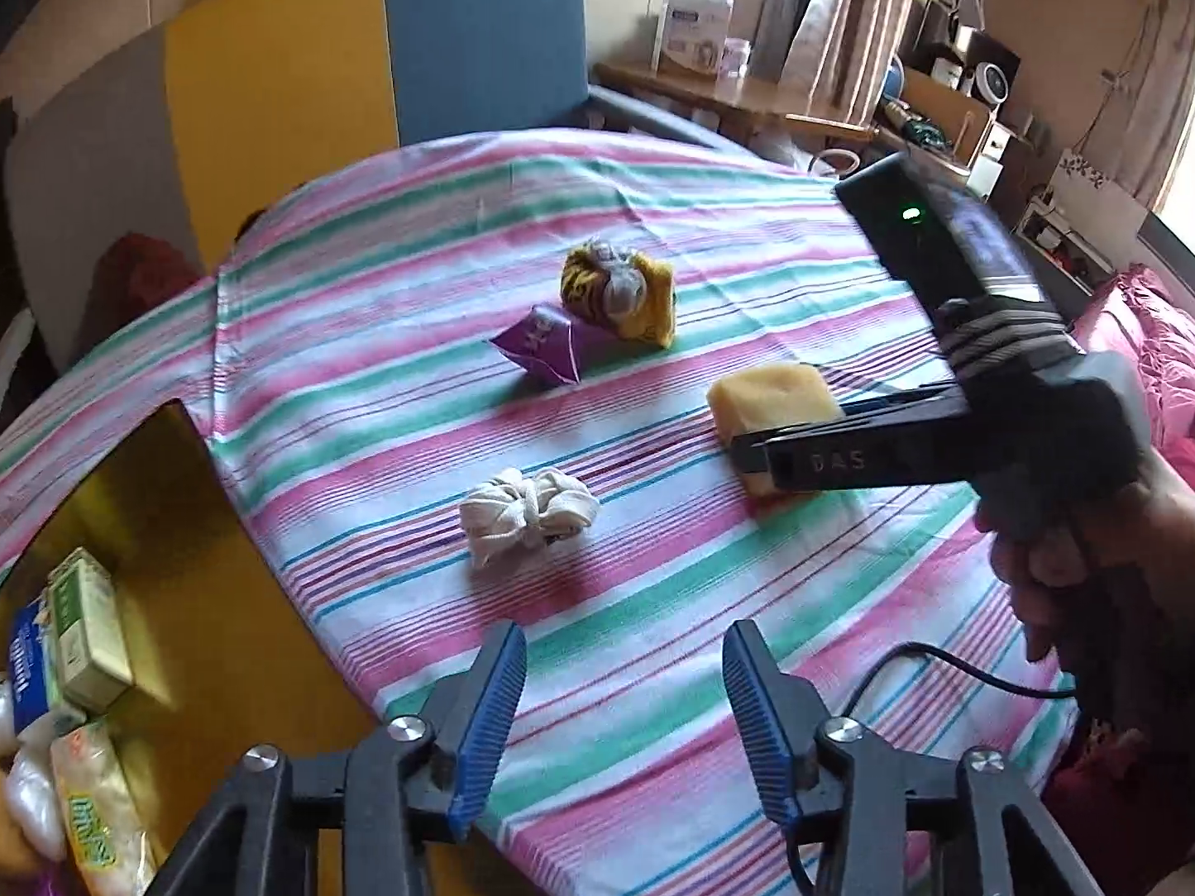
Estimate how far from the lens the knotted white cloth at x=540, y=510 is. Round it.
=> 8 inches.
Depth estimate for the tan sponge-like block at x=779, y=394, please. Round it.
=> 9 inches.
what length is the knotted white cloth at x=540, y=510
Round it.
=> 2 inches.
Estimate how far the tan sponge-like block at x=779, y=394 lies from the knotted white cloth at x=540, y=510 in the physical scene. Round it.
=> 5 inches.
